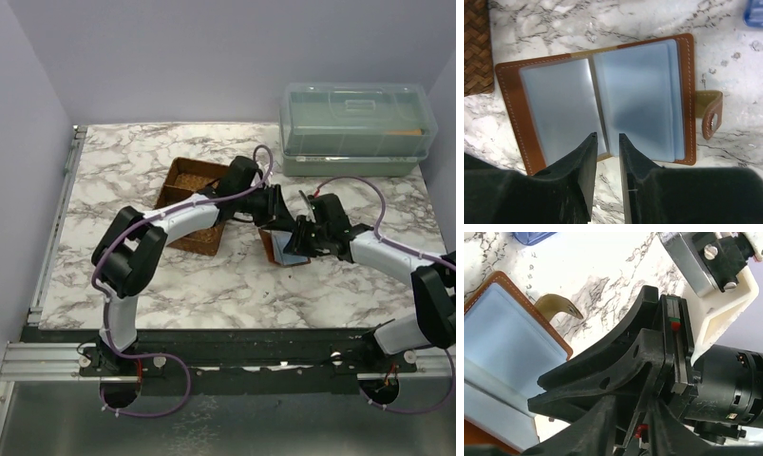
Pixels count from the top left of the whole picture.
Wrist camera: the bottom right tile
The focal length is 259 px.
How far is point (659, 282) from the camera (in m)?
0.407
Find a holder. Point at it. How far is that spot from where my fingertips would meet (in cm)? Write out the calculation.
Where the fingertips would meet: at (631, 402), depth ≈ 14.9 cm
Holder: at (503, 347), depth ≈ 19.8 cm
Forward = object depth − fingertip depth = 19.8 − 14.9 = 4.9 cm
Right of the fingertips ≈ -10.1 cm
Down from the fingertips ≈ -3.6 cm
Total distance = √(forward² + right² + down²) = √(4.9² + (-10.1)² + (-3.6)²) = 11.8 cm
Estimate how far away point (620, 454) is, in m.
0.397
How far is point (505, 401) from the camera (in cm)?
20.6
